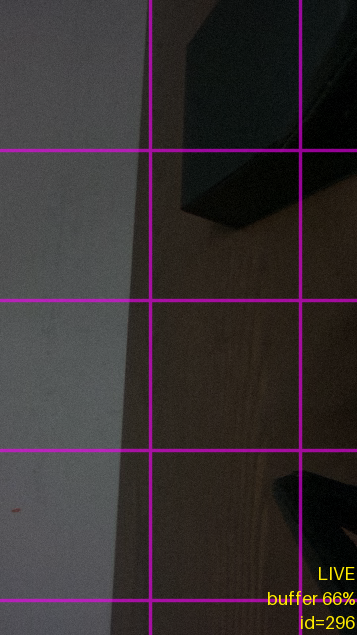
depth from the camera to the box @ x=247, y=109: 10.1 inches
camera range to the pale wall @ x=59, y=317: 21.5 inches
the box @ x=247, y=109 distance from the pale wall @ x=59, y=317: 16.6 inches
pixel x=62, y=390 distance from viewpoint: 20.9 inches
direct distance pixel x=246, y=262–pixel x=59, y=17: 26.8 inches
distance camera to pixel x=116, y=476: 22.3 inches
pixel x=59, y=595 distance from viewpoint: 19.6 inches
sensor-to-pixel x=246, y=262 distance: 14.2 inches
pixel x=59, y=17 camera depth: 25.1 inches
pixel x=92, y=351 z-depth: 22.4 inches
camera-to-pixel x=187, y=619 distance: 14.8 inches
